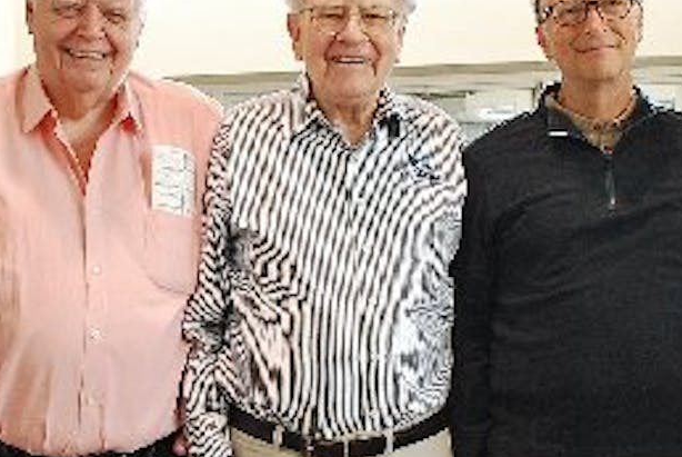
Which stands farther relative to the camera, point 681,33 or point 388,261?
point 681,33

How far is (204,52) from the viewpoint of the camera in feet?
28.6

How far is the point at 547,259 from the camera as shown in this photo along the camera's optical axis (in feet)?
7.32

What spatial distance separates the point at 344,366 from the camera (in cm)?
214

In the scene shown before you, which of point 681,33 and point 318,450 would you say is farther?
point 681,33

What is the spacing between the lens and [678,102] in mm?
9181

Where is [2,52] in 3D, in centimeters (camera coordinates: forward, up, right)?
(770, 102, -197)

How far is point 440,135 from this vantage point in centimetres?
232

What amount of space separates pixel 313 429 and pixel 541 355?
0.40 m

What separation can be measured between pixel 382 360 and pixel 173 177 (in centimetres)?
47

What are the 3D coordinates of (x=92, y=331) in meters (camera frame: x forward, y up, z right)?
(2.12, -0.17, -0.40)

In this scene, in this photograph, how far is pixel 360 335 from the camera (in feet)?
7.06

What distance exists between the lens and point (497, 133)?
2.36 meters

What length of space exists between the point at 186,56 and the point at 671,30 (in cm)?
322

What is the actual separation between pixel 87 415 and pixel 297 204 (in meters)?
0.48

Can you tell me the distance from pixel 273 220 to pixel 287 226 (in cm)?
3

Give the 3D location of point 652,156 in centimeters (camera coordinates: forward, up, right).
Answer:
(228, 12, 53)

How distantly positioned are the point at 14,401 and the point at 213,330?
1.15 ft

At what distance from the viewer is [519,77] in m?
8.98

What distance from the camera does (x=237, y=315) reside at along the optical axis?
2.23m
